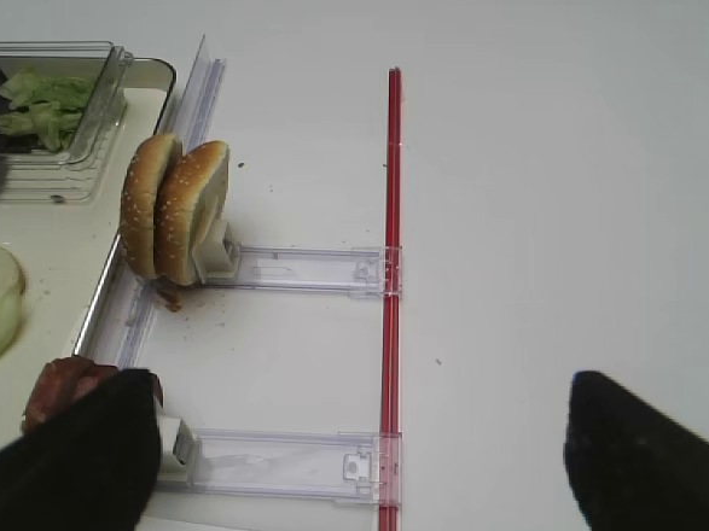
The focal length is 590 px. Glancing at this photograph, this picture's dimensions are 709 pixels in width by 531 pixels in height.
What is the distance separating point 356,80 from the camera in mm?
531

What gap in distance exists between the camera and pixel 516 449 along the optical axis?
1.104 ft

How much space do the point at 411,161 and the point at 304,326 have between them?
0.558 ft

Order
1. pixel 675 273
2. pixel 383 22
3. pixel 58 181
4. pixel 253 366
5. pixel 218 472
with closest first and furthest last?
pixel 218 472 → pixel 253 366 → pixel 675 273 → pixel 58 181 → pixel 383 22

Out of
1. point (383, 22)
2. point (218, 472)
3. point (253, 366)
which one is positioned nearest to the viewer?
point (218, 472)

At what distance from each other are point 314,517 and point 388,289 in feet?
0.49

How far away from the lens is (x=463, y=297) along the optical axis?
39.6 centimetres

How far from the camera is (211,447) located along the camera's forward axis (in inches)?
13.36

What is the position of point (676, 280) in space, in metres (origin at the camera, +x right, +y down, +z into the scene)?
(0.219, 0.010, 0.401)

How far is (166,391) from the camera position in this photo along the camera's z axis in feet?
1.18

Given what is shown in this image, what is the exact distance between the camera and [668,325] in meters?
0.38

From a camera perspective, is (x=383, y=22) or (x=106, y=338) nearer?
(x=106, y=338)

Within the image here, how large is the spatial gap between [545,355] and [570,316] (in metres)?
0.04

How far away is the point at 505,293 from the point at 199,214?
0.20 m

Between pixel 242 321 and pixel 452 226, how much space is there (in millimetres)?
165

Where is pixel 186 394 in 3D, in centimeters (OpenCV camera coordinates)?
(-10.1, 7.7, 35.8)

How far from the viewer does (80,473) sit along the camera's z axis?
0.09 meters

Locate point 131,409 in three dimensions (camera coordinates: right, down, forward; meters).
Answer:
(-0.040, 0.026, 0.107)

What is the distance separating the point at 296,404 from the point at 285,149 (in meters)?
0.22

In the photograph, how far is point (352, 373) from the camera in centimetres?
36.4

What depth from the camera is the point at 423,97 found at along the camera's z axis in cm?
51.7

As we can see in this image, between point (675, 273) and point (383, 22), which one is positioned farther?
point (383, 22)

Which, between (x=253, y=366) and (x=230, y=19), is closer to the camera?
(x=253, y=366)
